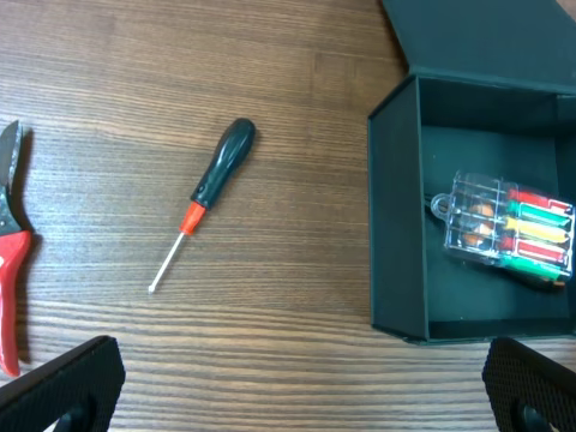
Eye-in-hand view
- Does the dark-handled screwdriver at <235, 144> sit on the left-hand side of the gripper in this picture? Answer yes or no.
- Yes
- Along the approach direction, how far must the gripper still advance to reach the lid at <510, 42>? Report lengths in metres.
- Looks like 0.270 metres.
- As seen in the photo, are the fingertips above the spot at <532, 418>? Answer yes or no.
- Yes.
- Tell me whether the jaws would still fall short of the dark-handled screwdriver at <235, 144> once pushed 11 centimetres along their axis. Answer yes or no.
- Yes
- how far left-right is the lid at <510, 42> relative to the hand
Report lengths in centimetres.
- Probably 16.4 centimetres to the right.
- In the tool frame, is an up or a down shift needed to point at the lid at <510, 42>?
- It's up.
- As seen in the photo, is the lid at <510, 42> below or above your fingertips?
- The lid at <510, 42> appears above the fingertips in the photo.
